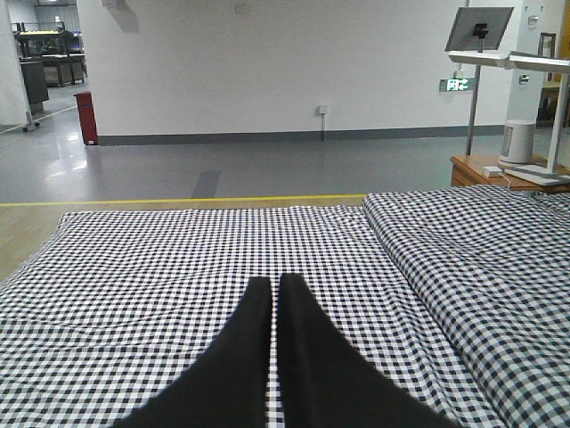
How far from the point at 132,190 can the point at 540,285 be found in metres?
2.894

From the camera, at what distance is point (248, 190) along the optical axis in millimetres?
3193

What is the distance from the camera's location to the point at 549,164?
174.3 cm

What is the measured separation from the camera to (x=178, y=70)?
441.9 centimetres

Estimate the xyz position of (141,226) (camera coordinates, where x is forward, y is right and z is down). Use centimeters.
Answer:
(137.8, -41.2, 9.9)

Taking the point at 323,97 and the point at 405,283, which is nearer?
the point at 405,283

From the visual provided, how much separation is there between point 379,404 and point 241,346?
0.028 metres

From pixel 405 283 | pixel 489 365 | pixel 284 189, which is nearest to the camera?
pixel 489 365

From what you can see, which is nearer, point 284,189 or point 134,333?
point 134,333

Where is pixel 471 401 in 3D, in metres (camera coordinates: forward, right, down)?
(0.687, 0.304, 0.318)

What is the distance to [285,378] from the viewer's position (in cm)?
10.3

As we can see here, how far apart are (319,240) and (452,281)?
0.426 m

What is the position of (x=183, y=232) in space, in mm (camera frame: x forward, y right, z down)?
(1329, -270, 112)

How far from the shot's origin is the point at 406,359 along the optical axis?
2.547ft

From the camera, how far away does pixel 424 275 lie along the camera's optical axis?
0.952 meters

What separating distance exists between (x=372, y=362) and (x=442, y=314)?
0.582 ft

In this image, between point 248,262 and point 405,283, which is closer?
point 405,283

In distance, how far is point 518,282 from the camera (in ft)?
2.863

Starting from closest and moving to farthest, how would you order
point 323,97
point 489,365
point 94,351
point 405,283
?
point 489,365, point 94,351, point 405,283, point 323,97

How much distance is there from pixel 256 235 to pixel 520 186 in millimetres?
1026

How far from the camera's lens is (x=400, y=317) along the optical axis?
34.98 inches

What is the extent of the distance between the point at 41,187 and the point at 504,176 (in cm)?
315.8

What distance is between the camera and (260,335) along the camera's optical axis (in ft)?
0.281
